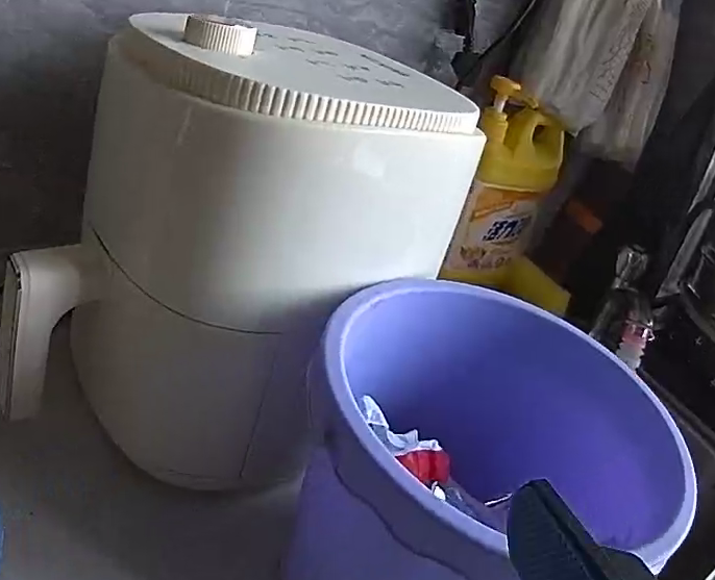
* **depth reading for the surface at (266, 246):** 29.4 cm
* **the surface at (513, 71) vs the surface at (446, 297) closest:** the surface at (446, 297)
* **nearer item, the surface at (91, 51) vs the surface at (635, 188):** the surface at (91, 51)
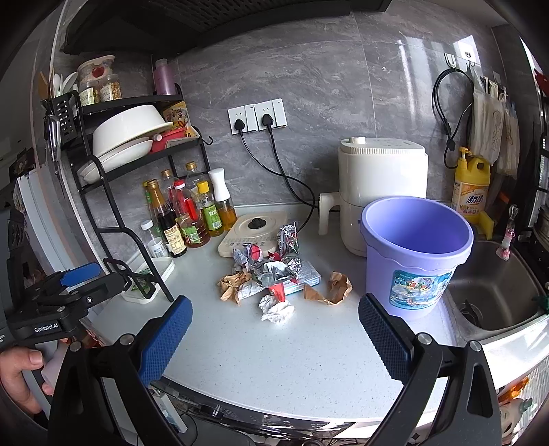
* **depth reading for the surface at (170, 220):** 57.8 cm
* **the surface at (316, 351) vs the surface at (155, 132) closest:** the surface at (316, 351)
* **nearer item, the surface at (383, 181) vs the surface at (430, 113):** the surface at (383, 181)
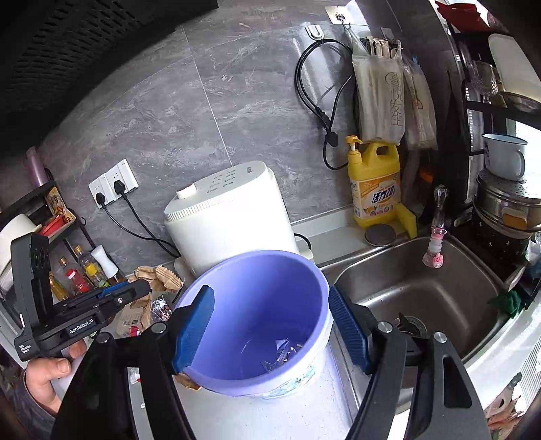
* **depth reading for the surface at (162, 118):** 39.8 cm
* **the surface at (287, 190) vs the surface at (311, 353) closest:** the surface at (311, 353)
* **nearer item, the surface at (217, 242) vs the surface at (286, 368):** the surface at (286, 368)
